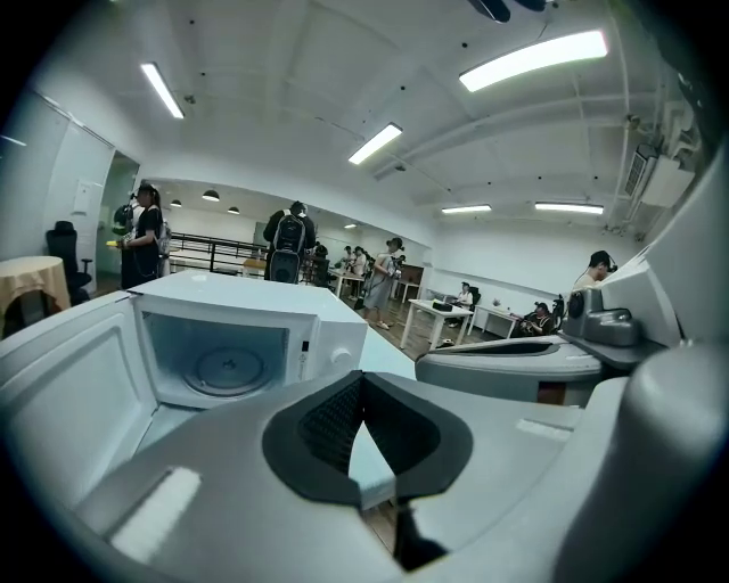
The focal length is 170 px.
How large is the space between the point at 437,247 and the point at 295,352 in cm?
609.2

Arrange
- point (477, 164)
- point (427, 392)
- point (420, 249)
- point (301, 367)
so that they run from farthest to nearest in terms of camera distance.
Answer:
point (420, 249), point (477, 164), point (301, 367), point (427, 392)

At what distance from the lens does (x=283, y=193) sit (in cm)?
311.7

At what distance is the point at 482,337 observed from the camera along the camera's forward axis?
11.450ft

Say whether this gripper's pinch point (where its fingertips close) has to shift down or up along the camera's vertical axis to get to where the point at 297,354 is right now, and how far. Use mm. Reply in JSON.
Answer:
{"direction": "down", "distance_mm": 73}

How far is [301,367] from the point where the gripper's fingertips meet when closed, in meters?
0.254

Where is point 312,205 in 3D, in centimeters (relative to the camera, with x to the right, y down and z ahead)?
(-114.1, -181.1, 350.6)

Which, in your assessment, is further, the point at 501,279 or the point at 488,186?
the point at 501,279

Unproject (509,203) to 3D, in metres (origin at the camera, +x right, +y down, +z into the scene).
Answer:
(3.486, -2.014, 3.132)

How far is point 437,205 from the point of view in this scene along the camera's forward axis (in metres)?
4.611

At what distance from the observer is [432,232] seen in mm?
5418

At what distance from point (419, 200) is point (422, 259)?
1.945 m

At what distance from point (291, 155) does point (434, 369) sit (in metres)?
4.272

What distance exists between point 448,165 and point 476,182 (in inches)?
31.42

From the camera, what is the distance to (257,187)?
9.301 feet

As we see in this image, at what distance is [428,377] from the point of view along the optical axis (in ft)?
0.311

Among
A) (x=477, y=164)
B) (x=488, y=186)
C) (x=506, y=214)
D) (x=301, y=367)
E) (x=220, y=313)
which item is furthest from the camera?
(x=506, y=214)

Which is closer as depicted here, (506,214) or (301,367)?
(301,367)

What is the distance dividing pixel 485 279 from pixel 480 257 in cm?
64.6

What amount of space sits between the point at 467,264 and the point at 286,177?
521.3cm

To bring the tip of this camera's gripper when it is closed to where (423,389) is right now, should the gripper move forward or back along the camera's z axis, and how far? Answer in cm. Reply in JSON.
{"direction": "back", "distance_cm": 3.6}

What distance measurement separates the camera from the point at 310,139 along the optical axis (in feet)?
9.460

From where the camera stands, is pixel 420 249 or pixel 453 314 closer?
pixel 453 314

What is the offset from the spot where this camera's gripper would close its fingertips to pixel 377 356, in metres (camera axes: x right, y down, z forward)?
(0.047, 0.236, 0.567)

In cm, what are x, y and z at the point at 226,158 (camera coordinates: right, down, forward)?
(-269.1, -250.7, 231.6)

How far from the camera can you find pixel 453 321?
3.963 meters

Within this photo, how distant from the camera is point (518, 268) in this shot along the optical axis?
3.385 metres
